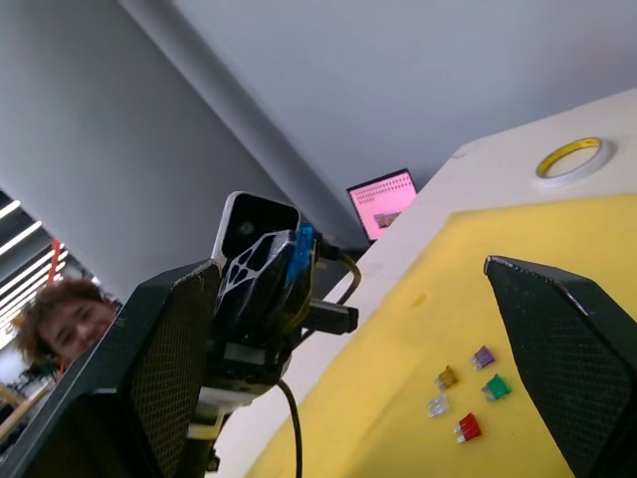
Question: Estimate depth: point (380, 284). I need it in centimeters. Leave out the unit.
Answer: 59.3

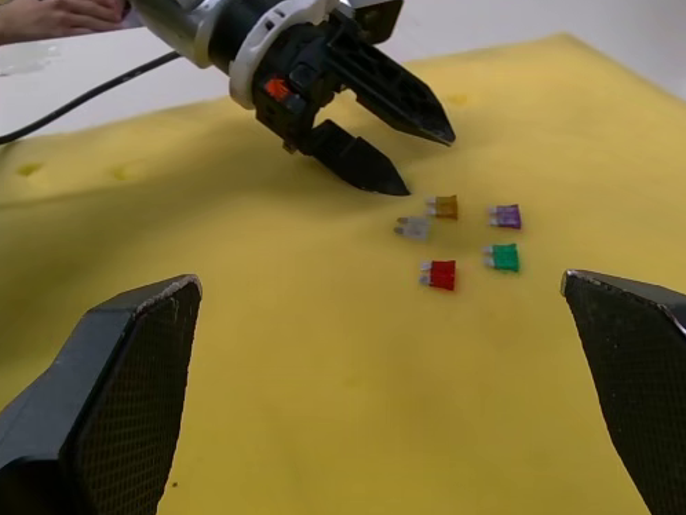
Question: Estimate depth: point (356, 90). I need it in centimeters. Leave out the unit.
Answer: 28.6

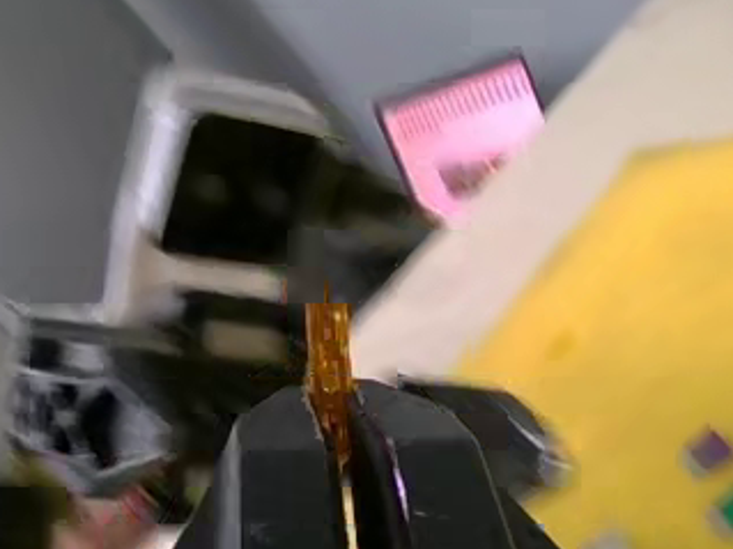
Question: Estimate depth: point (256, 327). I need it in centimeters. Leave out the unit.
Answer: 22.6

